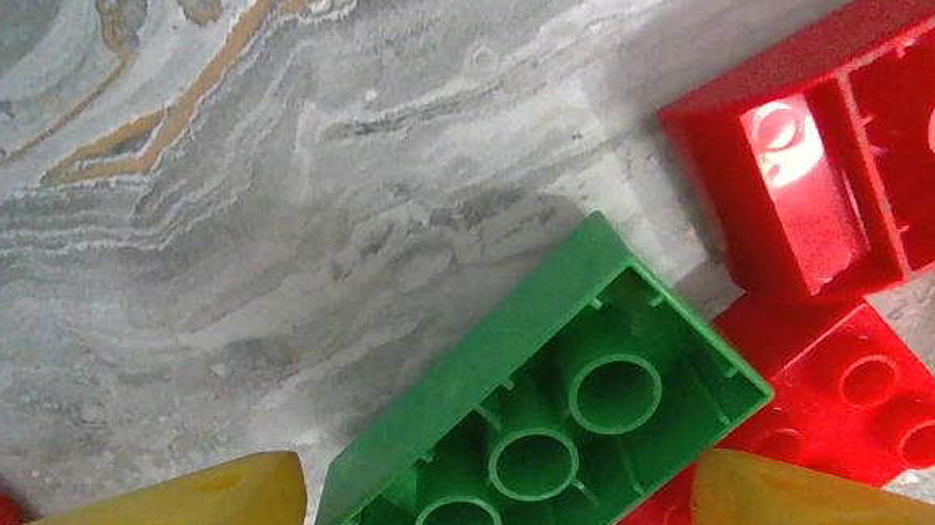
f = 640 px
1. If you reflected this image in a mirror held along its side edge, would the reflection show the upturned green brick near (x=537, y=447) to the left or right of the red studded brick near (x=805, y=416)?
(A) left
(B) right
(B)
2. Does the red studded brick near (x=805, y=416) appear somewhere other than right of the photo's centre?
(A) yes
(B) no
(B)
